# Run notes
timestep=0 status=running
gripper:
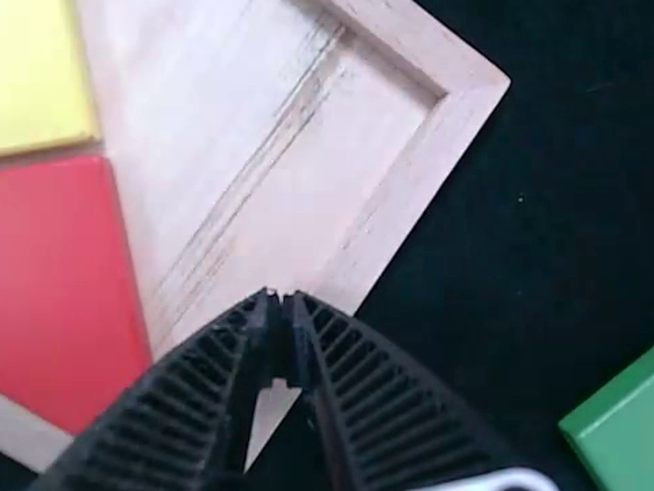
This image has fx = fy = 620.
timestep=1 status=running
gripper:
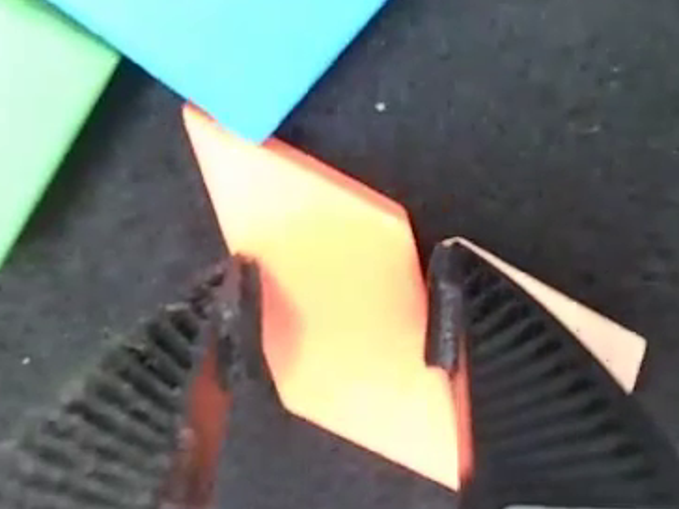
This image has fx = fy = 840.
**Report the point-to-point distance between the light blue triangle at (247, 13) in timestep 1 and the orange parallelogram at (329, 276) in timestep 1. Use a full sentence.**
The light blue triangle at (247, 13) in timestep 1 and the orange parallelogram at (329, 276) in timestep 1 sit about 4.0 cm from each other.

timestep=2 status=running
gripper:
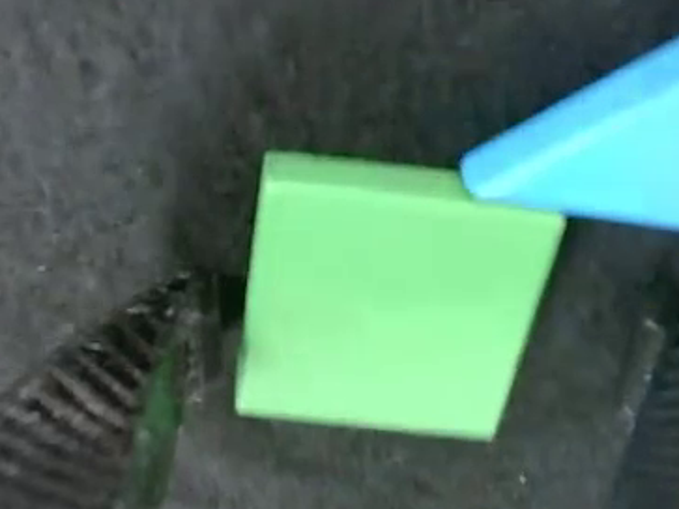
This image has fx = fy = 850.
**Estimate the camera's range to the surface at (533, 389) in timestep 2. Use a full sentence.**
In camera coordinates, the surface at (533, 389) in timestep 2 has a depth of 12.6 cm.

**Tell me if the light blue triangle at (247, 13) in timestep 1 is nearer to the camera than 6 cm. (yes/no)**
no

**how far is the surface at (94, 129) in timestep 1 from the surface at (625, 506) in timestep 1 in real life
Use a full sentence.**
The real-world distance between the surface at (625, 506) in timestep 1 and the surface at (94, 129) in timestep 1 is approximately 7.9 cm.

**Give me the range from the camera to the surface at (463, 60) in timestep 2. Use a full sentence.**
From where the picture was taken, the surface at (463, 60) in timestep 2 is about 9.9 cm away.

